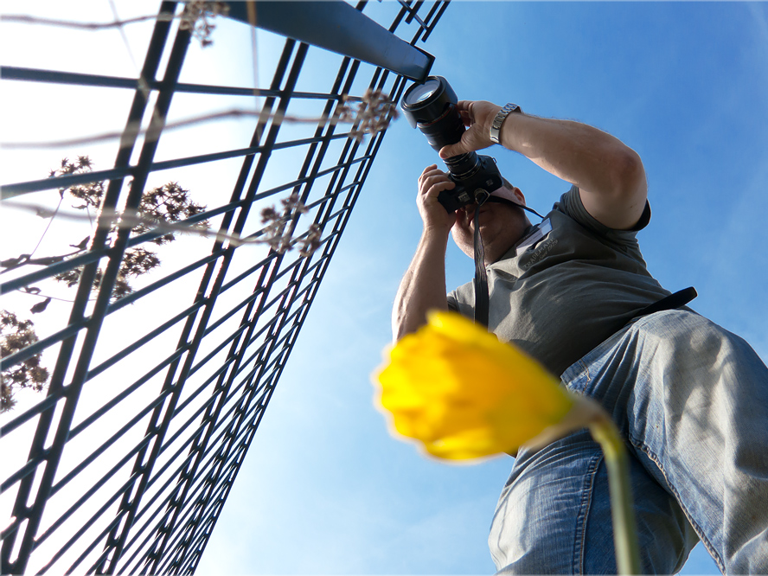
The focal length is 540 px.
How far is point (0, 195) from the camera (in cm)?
40.4
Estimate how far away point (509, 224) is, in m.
1.134
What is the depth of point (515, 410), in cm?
23.1
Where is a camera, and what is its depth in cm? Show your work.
Pixel: (444, 131)
Edges: (419, 83), (481, 202)
Apparent span = √((481 − 419)² + (202 − 83)²) = 134 px
Actual span ≈ 24.0 cm
Depth = focal length × actual span ÷ apparent span = 540 × 24.0 ÷ 134 = 96.7 cm
